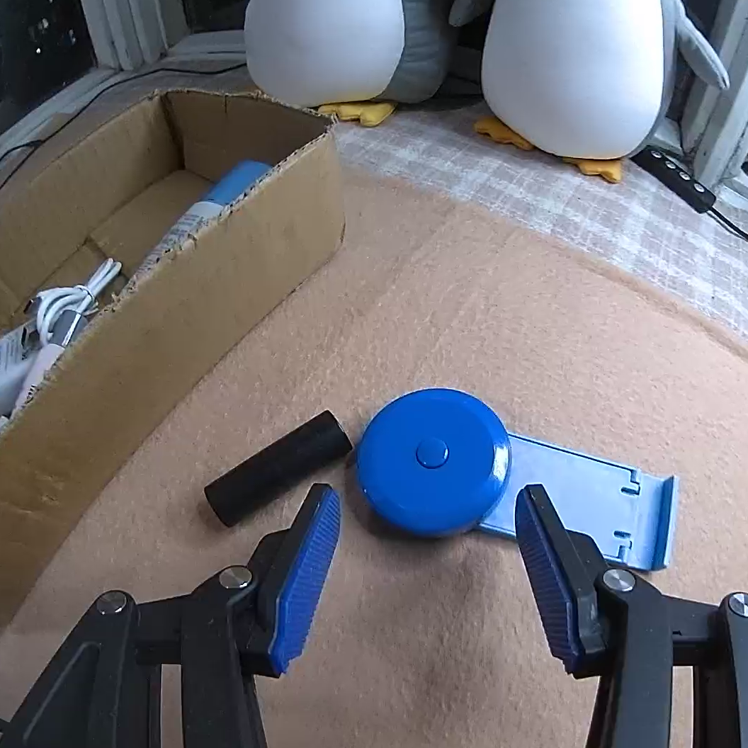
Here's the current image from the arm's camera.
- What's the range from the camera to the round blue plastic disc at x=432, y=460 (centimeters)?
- About 13.5 centimeters.
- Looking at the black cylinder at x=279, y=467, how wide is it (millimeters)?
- About 16 millimeters.
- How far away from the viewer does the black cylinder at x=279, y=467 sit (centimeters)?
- About 13.4 centimeters.
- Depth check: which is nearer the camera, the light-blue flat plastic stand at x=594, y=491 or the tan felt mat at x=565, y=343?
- The light-blue flat plastic stand.
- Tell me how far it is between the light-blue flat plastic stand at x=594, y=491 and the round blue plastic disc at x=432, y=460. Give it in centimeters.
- About 6.0 centimeters.
